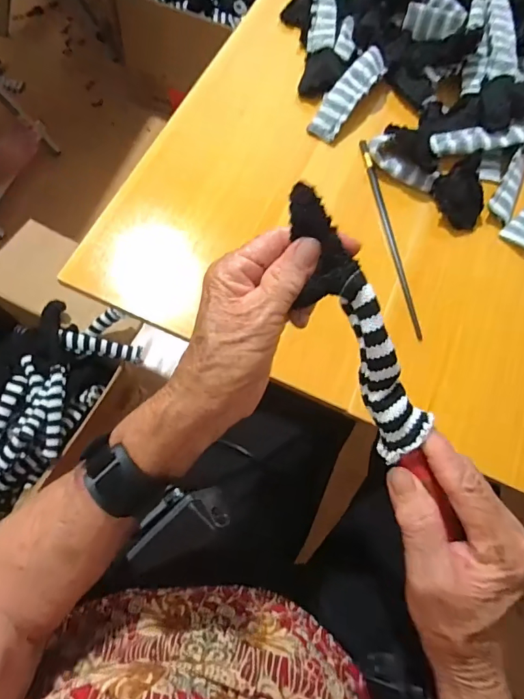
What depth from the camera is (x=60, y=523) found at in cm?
27.6

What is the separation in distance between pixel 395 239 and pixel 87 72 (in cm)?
121.5

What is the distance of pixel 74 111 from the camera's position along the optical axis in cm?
117.6

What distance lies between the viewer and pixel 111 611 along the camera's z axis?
13.97 inches

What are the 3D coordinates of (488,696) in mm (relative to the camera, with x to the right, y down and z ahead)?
(126, 194, 271)

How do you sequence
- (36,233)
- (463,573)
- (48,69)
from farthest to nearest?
(48,69) → (36,233) → (463,573)

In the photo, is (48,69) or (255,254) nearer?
(255,254)

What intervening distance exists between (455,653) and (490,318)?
0.928ft

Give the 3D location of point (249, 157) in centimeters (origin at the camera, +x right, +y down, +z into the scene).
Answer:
(-1.5, -21.5, 49.4)

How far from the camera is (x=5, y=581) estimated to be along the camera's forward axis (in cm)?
27.2

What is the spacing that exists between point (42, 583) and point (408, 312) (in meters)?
0.36

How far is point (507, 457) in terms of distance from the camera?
1.299 ft

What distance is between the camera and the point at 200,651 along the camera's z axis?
31.4cm

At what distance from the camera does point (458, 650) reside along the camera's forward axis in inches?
10.30

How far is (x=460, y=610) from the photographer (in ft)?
0.84

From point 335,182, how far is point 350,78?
0.419ft

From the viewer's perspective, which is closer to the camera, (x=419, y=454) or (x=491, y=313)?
(x=419, y=454)

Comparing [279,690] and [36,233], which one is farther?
[36,233]

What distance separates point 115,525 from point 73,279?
0.786 feet

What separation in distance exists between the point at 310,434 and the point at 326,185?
0.886 ft

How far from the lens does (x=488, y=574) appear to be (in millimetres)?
255

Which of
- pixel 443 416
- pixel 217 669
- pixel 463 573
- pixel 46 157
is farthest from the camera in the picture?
pixel 46 157

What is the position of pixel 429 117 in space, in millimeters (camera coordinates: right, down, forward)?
(190, -265, 513)
